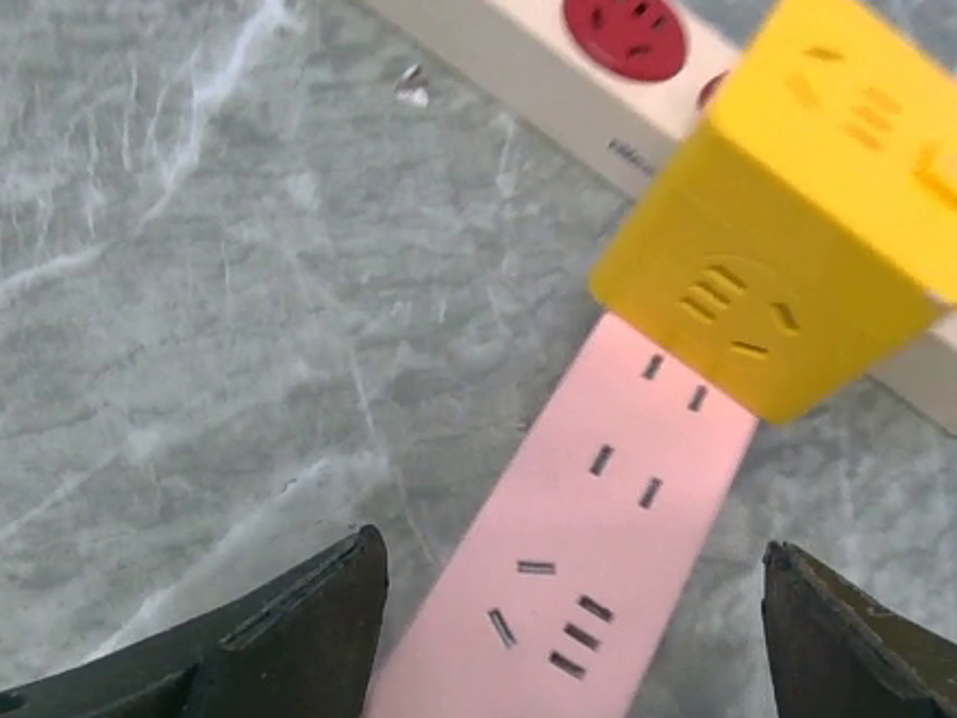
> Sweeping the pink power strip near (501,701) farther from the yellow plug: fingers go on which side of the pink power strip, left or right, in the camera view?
right
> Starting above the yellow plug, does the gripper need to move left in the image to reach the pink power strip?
yes
